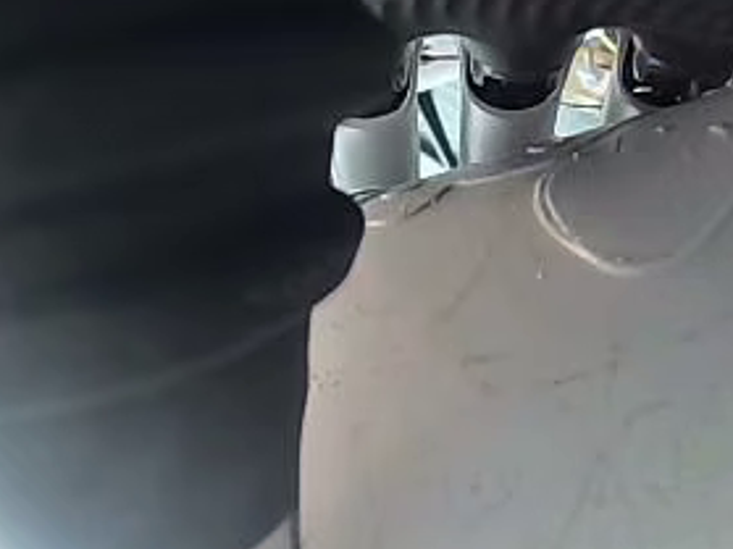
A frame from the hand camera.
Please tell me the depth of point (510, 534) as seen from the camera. 0.081m
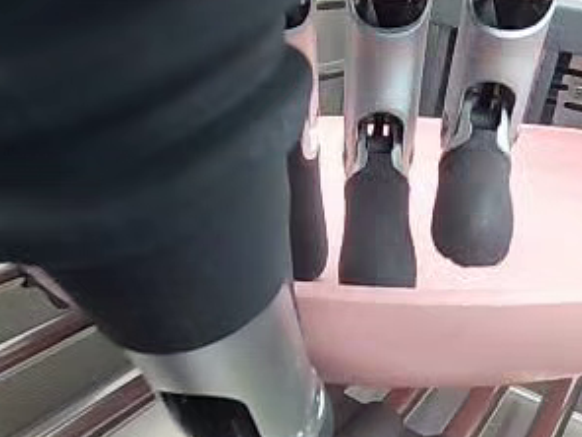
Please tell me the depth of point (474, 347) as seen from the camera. 0.084m
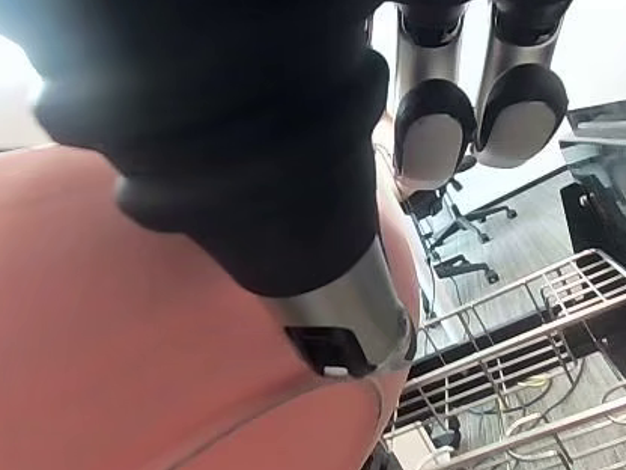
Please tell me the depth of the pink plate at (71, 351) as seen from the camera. 0.088m
